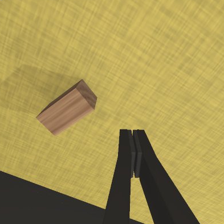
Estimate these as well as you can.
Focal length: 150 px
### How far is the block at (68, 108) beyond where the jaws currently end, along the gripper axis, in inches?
2.2 inches.

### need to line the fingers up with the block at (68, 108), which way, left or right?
Left.

